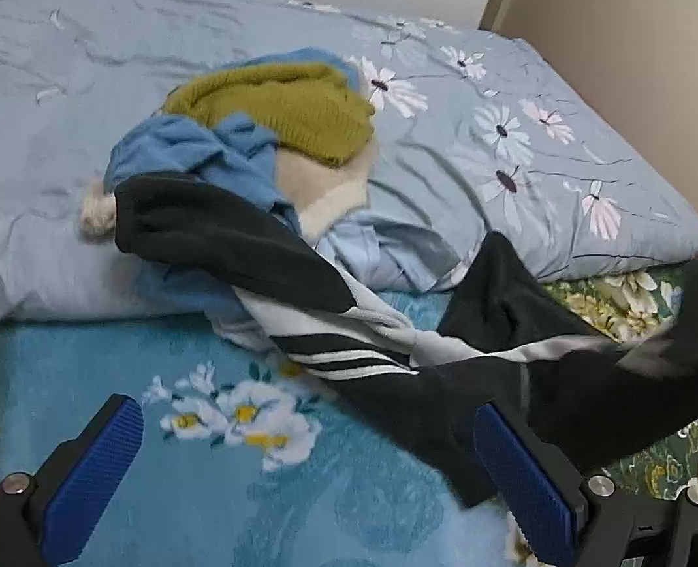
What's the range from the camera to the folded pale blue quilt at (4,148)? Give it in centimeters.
45.7 cm.
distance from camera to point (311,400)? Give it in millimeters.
420 mm.
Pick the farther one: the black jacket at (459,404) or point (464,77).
Point (464,77).
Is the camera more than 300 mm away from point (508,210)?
Yes.
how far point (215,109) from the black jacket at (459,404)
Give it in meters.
0.453 m.
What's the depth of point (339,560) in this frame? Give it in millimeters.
327 mm.
